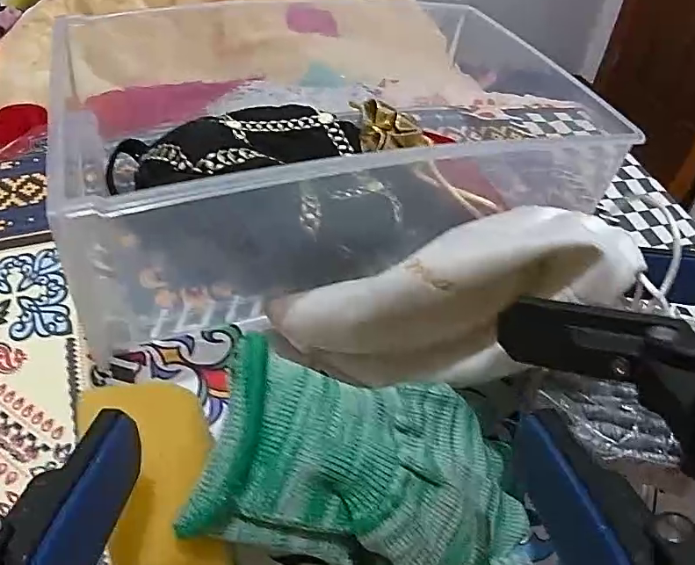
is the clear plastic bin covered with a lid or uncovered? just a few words uncovered, no lid on
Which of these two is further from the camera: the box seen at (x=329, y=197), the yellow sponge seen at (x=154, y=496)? the box
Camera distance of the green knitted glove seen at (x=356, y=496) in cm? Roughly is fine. 12 cm
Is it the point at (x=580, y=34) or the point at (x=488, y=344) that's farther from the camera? the point at (x=580, y=34)
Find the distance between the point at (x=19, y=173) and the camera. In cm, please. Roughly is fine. 25 cm
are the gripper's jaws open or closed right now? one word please open
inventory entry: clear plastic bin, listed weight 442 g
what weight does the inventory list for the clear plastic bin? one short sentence the inventory lists it at 442 g.
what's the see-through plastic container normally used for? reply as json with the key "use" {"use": "storing and organizing things"}
